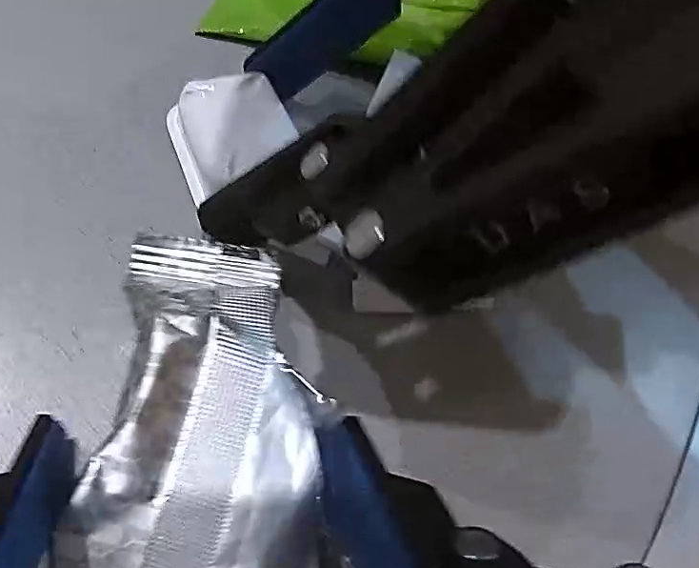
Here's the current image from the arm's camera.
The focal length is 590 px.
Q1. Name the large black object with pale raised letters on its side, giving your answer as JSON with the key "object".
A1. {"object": "robot gripper or arm part"}

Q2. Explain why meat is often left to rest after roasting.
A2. Resting lets the juices settle back through the meat, so less runs out when it is carved.

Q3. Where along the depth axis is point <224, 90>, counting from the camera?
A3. 0.156 m.

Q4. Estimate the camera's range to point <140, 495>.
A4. 0.093 m.

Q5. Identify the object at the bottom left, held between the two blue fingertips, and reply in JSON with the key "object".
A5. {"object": "shiny foil packet"}

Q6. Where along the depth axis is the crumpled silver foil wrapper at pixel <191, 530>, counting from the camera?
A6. 0.091 m.

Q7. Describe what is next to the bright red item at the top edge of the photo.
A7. The item at the top edge is bright green, not red, and a dark blue gripper finger is next to it.

